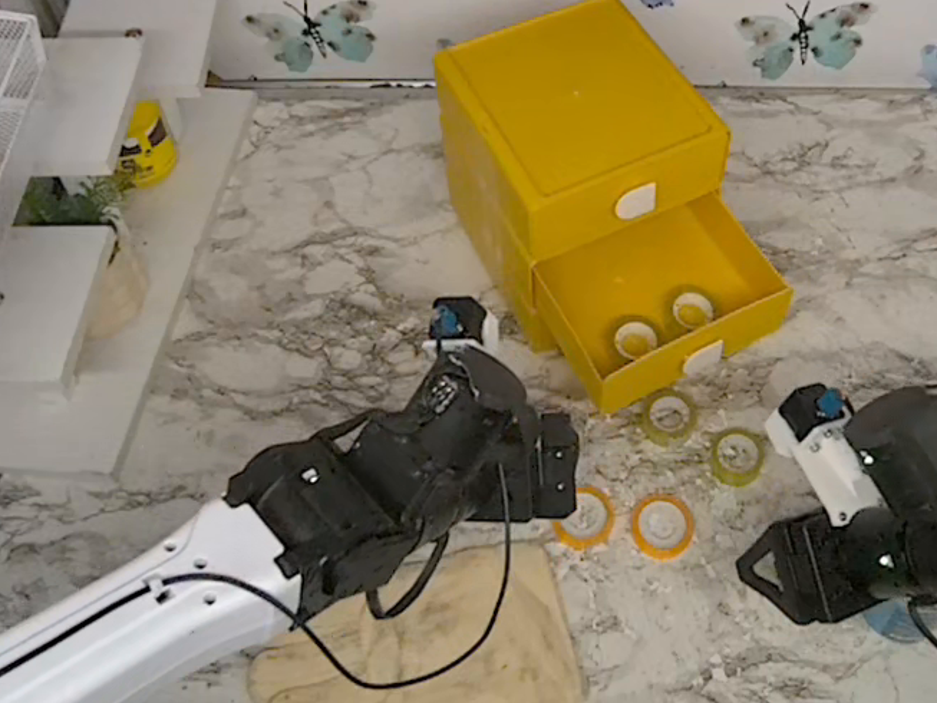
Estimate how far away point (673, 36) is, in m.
1.22
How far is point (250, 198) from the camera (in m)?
1.15
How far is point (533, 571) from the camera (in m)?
0.88
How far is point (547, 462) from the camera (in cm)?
71.9
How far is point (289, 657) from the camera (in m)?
0.83
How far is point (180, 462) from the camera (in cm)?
95.6
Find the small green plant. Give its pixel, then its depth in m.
(43, 203), 0.975 m
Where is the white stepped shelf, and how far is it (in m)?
(66, 342), 0.840 m
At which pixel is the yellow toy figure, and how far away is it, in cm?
(154, 154), 109.5 cm
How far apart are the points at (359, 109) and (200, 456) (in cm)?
43.1
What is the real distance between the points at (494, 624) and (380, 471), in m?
0.33
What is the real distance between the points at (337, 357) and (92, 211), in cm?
26.1
